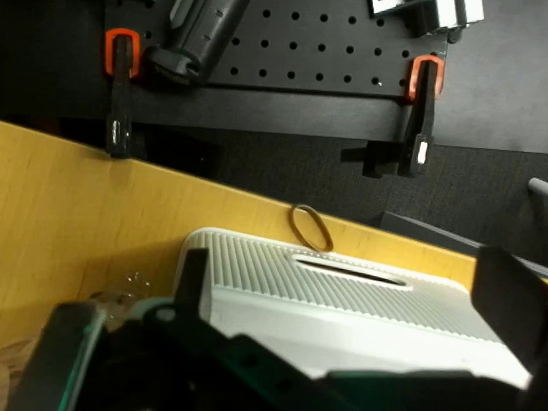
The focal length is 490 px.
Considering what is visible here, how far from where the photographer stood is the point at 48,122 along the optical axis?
17.54 inches

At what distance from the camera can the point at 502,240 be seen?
1.350 metres

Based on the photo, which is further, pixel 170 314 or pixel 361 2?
pixel 361 2

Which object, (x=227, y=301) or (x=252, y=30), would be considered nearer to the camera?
(x=227, y=301)

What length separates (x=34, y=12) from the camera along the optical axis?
41.4 cm

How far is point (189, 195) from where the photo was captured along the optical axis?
0.451 m

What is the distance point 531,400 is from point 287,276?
0.282 m

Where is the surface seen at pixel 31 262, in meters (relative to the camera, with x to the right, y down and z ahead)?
(-0.226, 0.053, 0.445)

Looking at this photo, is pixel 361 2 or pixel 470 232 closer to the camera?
pixel 361 2

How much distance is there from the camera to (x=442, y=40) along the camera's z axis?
44.8 centimetres

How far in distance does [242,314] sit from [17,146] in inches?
10.86

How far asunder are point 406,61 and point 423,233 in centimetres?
63.2

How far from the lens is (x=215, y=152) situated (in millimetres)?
1245

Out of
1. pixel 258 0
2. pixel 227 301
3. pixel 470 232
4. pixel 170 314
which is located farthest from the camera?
pixel 470 232

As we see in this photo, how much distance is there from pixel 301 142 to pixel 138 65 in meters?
0.870

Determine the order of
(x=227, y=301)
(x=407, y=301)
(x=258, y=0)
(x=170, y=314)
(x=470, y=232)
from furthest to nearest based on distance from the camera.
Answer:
1. (x=470, y=232)
2. (x=258, y=0)
3. (x=407, y=301)
4. (x=227, y=301)
5. (x=170, y=314)

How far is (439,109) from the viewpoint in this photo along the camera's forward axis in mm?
464

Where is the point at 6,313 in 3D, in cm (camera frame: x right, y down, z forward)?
(-25.2, 10.1, 44.7)

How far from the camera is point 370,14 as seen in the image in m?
0.435

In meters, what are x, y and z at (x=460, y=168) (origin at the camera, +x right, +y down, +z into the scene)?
(0.496, -0.099, 1.312)

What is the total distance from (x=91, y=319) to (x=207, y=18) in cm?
32.6

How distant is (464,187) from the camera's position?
51.92 inches
